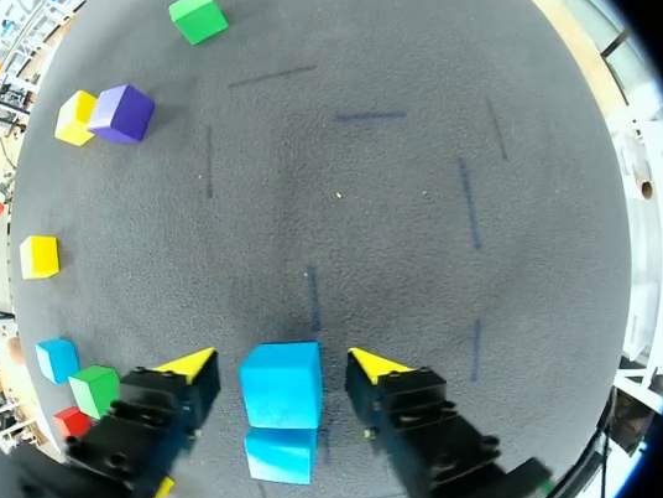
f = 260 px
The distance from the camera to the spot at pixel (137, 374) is six centimetres.
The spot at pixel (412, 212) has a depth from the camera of twelve centimetres.
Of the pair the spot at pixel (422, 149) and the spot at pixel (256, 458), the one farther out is the spot at pixel (422, 149).
